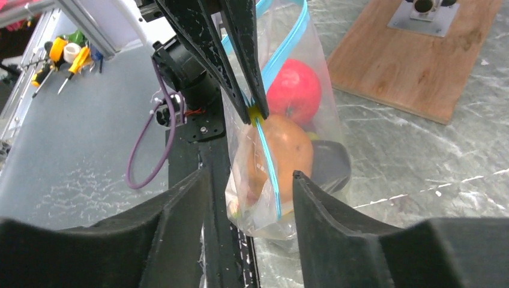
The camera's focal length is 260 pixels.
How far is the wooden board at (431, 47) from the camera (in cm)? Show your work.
True size ≈ 22.0 cm
Endpoints: (354, 22), (474, 62)
Size in the image = √((474 - 354)² + (62 - 22)²) = 126 px
Depth = focal length · true size / size in the image = 260 · 22.0 / 126 = 45.4 cm
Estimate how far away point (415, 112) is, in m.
0.400
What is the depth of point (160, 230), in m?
0.078
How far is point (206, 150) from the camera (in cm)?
45.5
